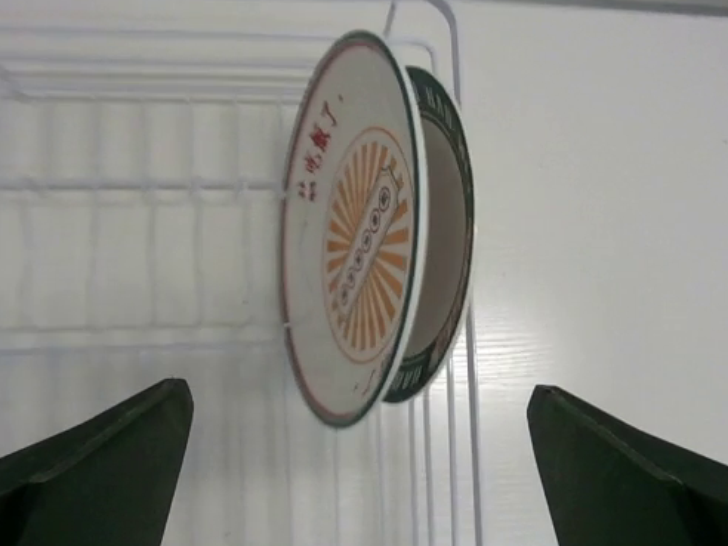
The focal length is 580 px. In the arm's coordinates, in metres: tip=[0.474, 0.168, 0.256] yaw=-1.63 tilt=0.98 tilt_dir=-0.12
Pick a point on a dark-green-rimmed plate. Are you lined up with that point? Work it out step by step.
Dark-green-rimmed plate: at (453, 203)
Going straight down, the gripper lands at: (331, 391)
Offset right in the image ~ 0.047 m
Offset up in the image ~ 0.078 m
Image right, in the arm's axes = (cos(yaw), sin(yaw)) = (cos(-1.63), sin(-1.63)) = (-0.059, -0.998)
Image up, in the arm's axes = (-sin(yaw), cos(yaw)) = (0.998, -0.059)
Move = offset right * image right + offset up * image up = 0.047 * (-0.059, -0.998) + 0.078 * (0.998, -0.059) = (0.075, -0.052) m
Target = tip + move = (0.474, 0.168) + (0.075, -0.052) = (0.549, 0.116) m
Distance to move = sqrt(0.075**2 + (-0.052)**2) = 0.091 m
Lined up (within 0.02 m)? 0.091 >= 0.02, so no
